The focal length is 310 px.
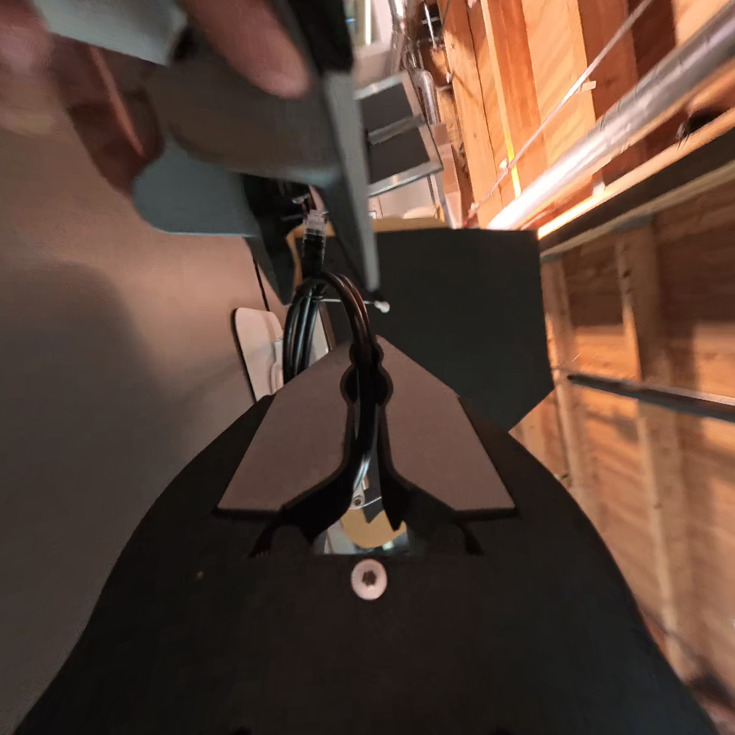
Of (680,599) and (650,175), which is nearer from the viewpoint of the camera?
(650,175)

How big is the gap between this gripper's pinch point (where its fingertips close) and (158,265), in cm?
17.8

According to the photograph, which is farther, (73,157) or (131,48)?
(73,157)

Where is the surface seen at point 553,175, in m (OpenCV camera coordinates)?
(1.520, -1.564, 2.516)

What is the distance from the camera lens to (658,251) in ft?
8.686

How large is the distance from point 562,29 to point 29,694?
4.951 meters

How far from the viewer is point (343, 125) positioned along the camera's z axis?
0.095 metres

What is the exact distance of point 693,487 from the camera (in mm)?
2820

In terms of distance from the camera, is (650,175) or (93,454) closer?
(93,454)

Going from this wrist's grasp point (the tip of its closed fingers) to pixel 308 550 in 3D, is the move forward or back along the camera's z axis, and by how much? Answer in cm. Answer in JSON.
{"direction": "back", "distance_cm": 9.6}

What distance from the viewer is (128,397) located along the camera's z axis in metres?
0.171

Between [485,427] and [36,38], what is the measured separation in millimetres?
161

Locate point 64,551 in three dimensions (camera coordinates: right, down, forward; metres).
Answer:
(-0.121, 0.073, 0.123)

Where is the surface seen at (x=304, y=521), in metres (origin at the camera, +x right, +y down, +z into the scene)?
(-0.014, 0.034, 0.067)

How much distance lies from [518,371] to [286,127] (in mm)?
471

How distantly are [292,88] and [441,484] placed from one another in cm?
11.6

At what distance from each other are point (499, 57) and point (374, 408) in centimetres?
522.0

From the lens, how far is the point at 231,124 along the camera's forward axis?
8.5 centimetres

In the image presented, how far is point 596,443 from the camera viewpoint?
13.186 feet

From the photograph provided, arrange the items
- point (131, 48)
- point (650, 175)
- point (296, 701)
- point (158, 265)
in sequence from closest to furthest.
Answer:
point (296, 701), point (131, 48), point (158, 265), point (650, 175)

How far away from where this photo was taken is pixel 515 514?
0.064 metres

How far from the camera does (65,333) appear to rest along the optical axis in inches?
5.67

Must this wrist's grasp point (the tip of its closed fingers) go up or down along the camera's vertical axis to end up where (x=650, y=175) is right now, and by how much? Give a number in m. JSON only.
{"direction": "up", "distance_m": 1.061}

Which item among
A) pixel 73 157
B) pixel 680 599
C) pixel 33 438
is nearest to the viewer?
pixel 33 438

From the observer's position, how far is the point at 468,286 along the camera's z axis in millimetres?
399

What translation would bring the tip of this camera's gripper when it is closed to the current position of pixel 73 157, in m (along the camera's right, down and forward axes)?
(-0.164, -0.104, 0.020)

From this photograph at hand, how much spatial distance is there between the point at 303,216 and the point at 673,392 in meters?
3.227
